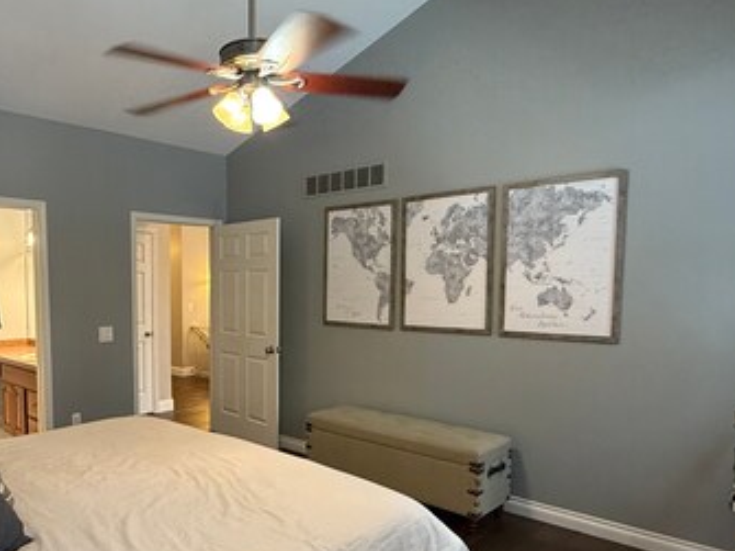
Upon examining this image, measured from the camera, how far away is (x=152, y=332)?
5.64 meters

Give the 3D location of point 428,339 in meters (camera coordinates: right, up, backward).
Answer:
(0.36, -0.44, -4.00)

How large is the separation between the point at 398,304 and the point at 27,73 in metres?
2.83

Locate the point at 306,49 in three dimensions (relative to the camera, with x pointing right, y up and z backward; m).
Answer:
(-0.25, 0.82, -2.19)

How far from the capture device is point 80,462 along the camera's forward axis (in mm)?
1983

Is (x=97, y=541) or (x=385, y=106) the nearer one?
(x=97, y=541)

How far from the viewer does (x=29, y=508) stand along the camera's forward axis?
154 centimetres

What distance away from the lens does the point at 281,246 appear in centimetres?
474

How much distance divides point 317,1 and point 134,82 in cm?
128

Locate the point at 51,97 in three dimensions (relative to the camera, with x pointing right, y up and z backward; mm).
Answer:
(-2116, 1193, -3565)

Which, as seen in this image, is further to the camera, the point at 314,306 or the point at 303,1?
the point at 314,306

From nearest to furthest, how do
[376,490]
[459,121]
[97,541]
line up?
[97,541] < [376,490] < [459,121]

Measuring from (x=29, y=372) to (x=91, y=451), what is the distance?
2500 millimetres

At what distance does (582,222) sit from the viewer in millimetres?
3502

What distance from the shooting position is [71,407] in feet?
12.7

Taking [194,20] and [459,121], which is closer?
[194,20]

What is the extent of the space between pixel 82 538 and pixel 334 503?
769mm

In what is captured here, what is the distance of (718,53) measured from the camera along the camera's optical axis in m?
3.24

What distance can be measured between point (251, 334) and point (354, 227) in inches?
48.4

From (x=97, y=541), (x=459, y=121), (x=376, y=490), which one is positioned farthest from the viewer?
(x=459, y=121)

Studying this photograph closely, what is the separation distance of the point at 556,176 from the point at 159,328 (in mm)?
3992

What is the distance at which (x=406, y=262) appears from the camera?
161 inches

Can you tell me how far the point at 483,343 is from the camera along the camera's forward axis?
3.80 m
